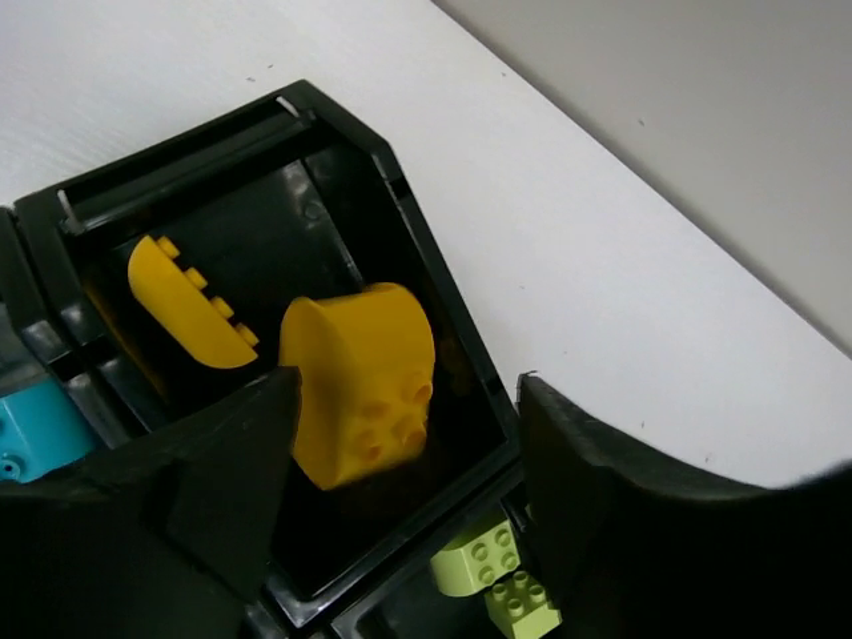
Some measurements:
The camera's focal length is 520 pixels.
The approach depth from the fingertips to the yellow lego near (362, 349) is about 19 mm.
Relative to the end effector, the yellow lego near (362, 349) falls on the left.
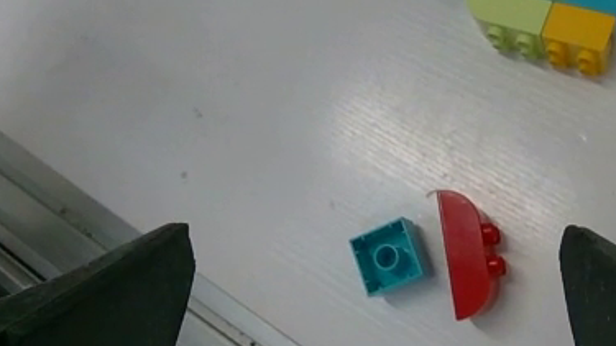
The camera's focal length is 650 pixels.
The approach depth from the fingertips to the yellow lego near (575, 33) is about 167 mm.
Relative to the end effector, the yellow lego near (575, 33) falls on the right.
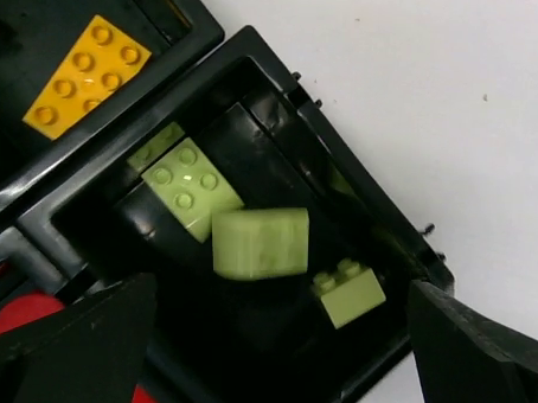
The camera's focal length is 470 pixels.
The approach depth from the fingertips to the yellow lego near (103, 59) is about 131 mm.
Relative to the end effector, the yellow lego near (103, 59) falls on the left.
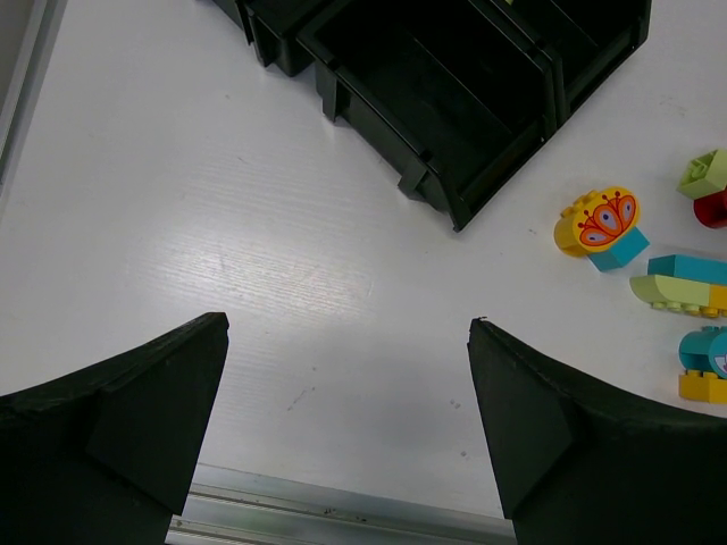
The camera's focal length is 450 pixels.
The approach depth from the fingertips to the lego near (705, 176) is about 221 mm.
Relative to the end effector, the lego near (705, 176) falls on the right.
